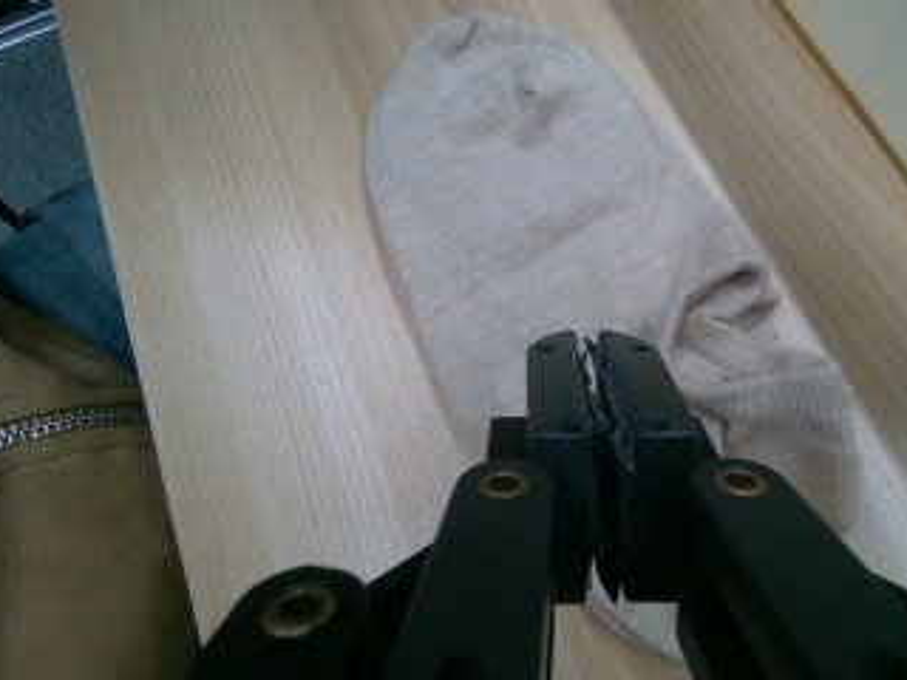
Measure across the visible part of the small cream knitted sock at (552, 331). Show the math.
True size ≈ 9.3 cm
Endpoints: (447, 401), (733, 212)
Size in the image = √((733 − 447)² + (401 − 212)²) = 343 px
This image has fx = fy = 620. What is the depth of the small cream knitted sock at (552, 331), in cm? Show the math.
Distance = focal length × true size / size in the image = 620 × 9.3 / 343 = 16.8 cm
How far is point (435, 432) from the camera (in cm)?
15.8
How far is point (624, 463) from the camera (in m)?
0.069
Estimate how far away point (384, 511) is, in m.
0.153
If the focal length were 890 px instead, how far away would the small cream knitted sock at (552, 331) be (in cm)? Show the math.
Distance = focal length × true size / size in the image = 890 × 9.3 / 343 = 24.1 cm
